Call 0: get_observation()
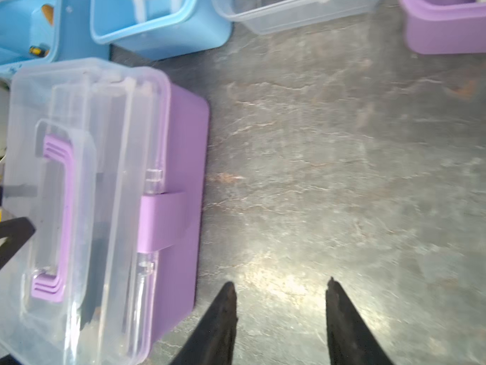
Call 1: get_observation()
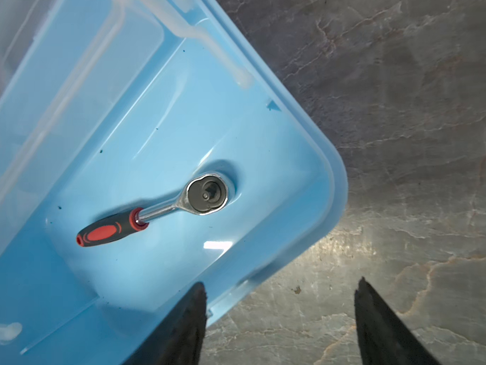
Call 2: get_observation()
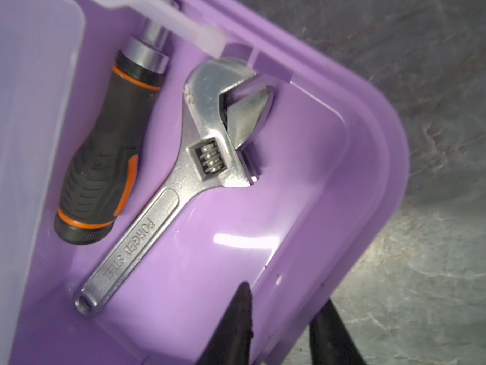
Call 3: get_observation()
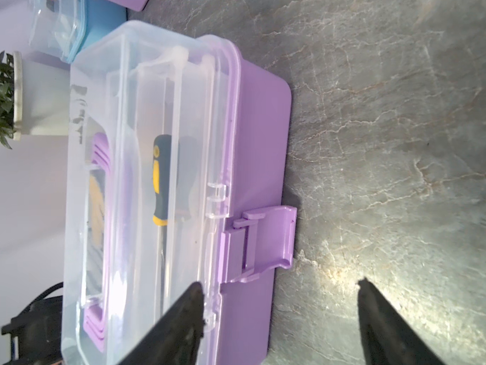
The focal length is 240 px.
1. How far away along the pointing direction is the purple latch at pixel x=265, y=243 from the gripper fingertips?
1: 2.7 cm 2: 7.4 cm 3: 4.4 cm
2
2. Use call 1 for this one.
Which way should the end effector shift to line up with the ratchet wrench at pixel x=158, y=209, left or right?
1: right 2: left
2
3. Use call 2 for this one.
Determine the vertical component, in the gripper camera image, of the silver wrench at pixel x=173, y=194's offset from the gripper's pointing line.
Up 0.8 cm.
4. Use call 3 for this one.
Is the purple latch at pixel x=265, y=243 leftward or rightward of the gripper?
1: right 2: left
2
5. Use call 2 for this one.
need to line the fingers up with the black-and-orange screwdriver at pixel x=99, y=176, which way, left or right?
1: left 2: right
1
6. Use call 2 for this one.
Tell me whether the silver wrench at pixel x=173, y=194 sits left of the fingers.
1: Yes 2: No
1
